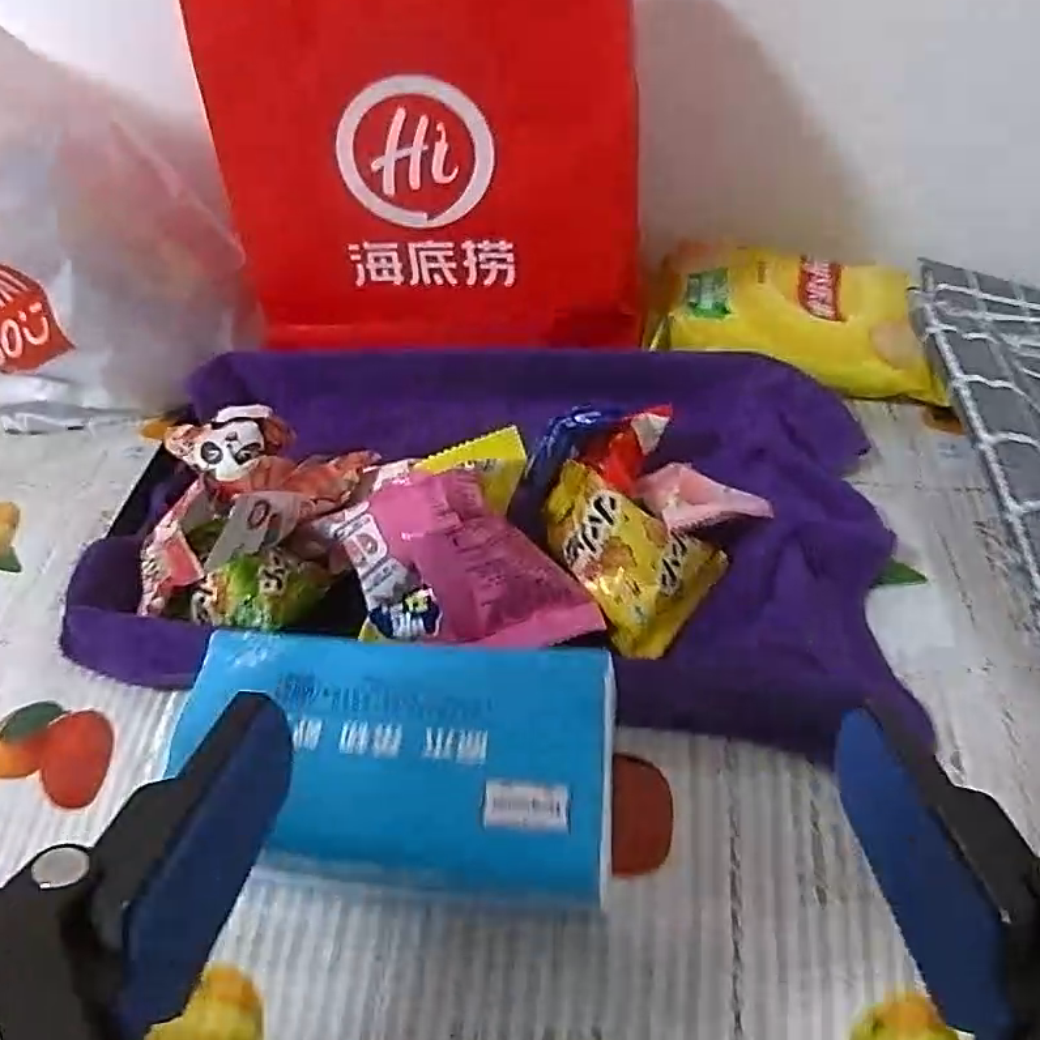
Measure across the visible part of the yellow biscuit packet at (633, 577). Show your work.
Real span: about 7.7 cm
Opposite edges: (543, 521), (690, 614)
Span in pixels = sqrt((690 - 543)^2 + (614 - 521)^2) = 174 px
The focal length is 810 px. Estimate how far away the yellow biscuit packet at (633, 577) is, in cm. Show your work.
Depth = focal length * real span / span in pixels = 810 * 7.7 / 174 = 35.8 cm
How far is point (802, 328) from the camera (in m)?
0.453
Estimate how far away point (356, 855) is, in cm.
22.6
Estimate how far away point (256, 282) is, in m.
0.444
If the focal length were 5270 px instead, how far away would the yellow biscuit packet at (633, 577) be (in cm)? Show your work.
Depth = focal length * real span / span in pixels = 5270 * 7.7 / 174 = 233.2 cm
